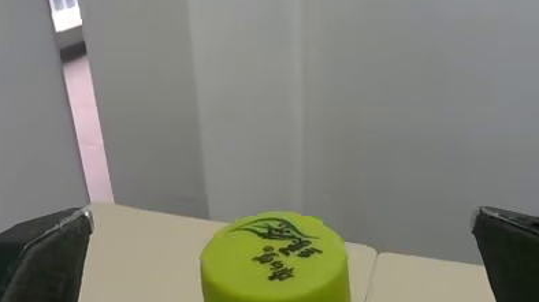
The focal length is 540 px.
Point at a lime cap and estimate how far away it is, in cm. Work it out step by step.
Position in the image: (277, 291)
Opposite edges: (204, 297), (347, 283)
Span in pixels = sqrt((347 - 204)^2 + (297 - 283)^2) = 144 px
Real span: about 2.8 cm
Depth = focal length * real span / span in pixels = 540 * 2.8 / 144 = 10.5 cm
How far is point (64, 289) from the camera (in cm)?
8.3
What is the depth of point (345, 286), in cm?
10.5
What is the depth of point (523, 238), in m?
0.09
